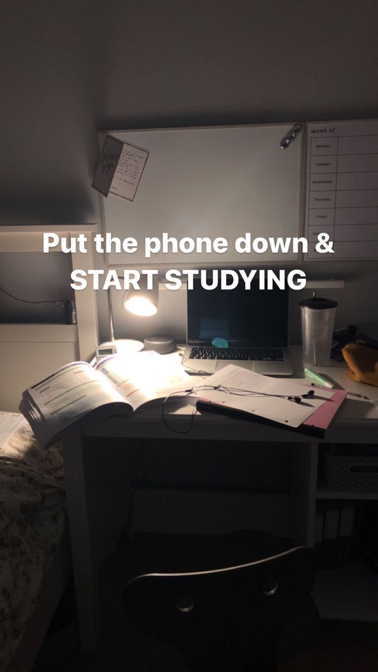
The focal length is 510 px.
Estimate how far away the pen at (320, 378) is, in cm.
157.1
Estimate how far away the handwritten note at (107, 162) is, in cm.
175.6
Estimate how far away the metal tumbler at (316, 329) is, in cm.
167.6
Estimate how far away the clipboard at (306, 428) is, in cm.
131.2
